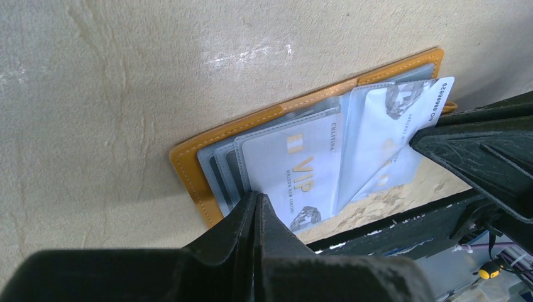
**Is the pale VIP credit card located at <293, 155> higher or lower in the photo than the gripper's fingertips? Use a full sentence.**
The pale VIP credit card located at <293, 155> is higher in the photo.

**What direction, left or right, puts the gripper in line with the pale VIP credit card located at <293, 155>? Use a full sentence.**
The lateral correction needed for the pale VIP credit card located at <293, 155> is to the right.

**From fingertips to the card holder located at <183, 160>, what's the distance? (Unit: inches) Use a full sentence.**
The card holder located at <183, 160> sits 1.8 inches from the gripper's fingertips.

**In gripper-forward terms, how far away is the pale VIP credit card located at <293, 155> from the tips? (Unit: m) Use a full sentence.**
The along-axis distance from the fingertips to the pale VIP credit card located at <293, 155> works out to 0.015 meters.

